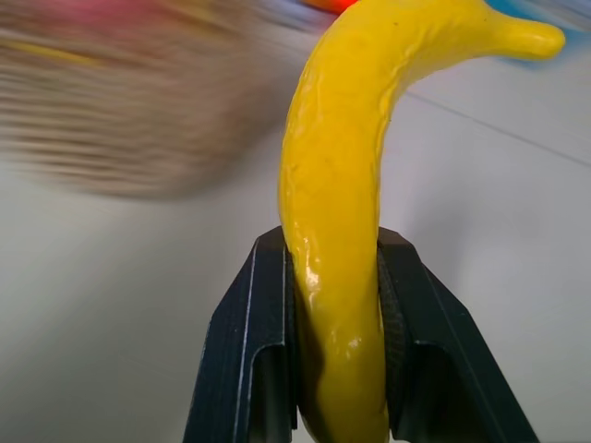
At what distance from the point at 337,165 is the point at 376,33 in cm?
3.5

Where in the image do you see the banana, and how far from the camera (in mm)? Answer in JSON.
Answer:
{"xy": [343, 194], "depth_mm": 70}

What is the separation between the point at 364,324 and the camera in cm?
6.4

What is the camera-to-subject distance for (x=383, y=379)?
6.4 cm

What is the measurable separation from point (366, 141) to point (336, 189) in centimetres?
1.3

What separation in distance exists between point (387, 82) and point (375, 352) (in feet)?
0.188

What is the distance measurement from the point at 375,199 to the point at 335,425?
0.138 ft

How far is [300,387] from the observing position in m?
0.065

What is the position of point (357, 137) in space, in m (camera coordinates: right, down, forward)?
(0.014, -0.017, 0.074)

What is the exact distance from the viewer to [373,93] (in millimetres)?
79

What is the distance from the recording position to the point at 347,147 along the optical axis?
7.3 cm

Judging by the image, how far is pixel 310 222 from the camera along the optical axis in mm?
68

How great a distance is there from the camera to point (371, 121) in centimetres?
7.7

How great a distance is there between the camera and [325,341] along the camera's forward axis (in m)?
0.063

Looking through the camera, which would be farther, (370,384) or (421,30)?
(421,30)

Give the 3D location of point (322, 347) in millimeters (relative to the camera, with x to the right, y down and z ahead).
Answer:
(6, 22, 63)

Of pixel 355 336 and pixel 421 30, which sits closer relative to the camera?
pixel 355 336
